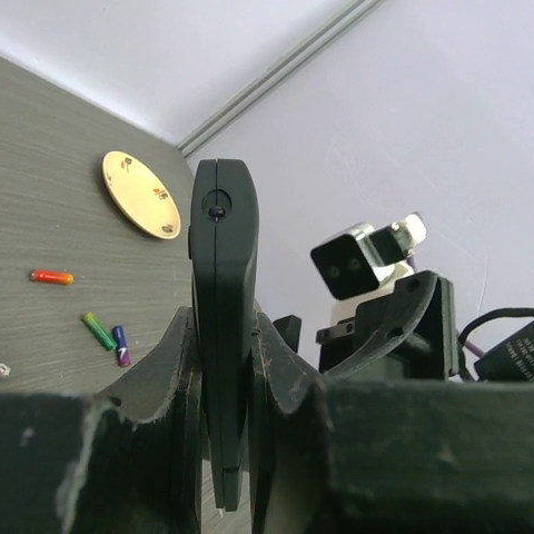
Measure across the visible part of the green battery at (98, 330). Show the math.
Real size ≈ 4.3 cm
Opposite edges: (85, 314), (113, 349)
Size in the image = √((113 − 85)² + (349 − 314)²) = 45 px
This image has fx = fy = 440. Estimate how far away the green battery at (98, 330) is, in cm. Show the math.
Distance = focal length × real size ÷ size in the image = 440 × 4.3 ÷ 45 = 42.0 cm
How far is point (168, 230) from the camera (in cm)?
65.7
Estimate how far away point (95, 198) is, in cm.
55.9
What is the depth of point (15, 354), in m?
0.344
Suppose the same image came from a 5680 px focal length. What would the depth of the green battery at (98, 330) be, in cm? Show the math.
Distance = focal length × real size ÷ size in the image = 5680 × 4.3 ÷ 45 = 542.8 cm
